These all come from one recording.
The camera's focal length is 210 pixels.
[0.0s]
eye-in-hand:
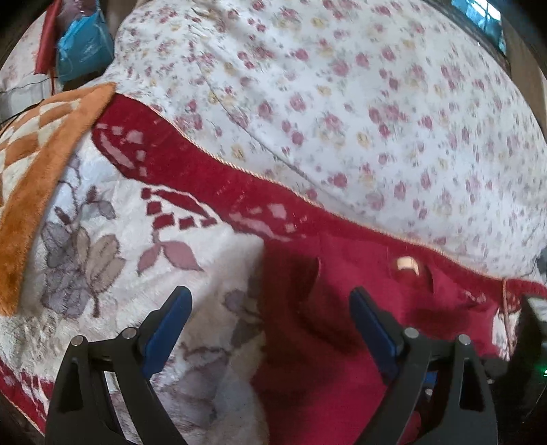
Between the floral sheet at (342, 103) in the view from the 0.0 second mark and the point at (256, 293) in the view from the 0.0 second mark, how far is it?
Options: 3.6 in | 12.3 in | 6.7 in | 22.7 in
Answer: 12.3 in
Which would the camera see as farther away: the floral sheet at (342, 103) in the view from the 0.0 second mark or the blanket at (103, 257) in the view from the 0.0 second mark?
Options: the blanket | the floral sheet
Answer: the floral sheet
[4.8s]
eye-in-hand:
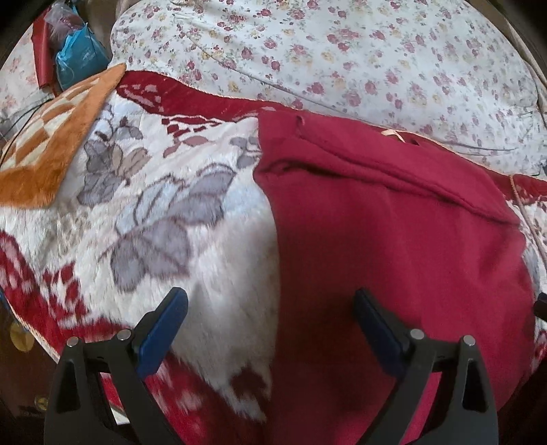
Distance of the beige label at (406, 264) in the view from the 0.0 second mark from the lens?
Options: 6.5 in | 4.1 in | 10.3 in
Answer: 10.3 in
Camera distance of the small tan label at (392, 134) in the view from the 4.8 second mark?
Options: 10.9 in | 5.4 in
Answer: 10.9 in
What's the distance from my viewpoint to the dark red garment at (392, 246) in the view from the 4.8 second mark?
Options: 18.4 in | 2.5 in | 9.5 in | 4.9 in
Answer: 4.9 in
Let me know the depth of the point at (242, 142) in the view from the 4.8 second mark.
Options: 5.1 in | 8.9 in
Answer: 8.9 in
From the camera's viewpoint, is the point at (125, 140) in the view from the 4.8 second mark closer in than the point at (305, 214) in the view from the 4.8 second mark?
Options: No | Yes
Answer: No
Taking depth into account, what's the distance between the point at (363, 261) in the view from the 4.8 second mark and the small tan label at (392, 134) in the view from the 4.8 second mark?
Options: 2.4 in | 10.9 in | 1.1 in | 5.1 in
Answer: 10.9 in
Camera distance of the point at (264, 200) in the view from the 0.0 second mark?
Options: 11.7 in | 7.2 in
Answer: 11.7 in
